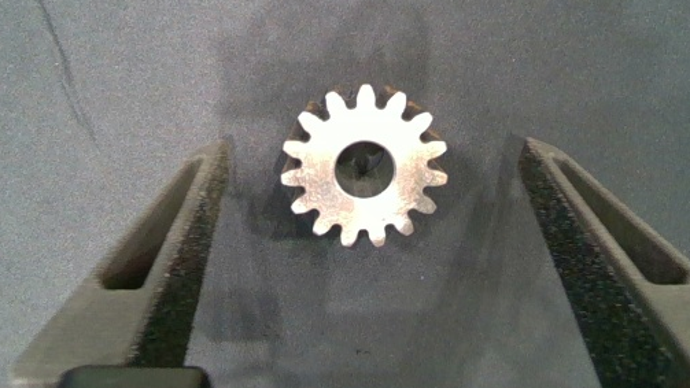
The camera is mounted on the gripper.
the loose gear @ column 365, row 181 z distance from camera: 0.12 metres
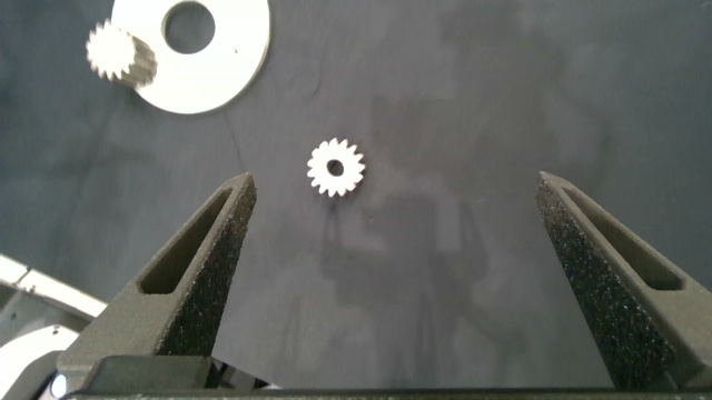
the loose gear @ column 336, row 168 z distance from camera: 0.28 metres
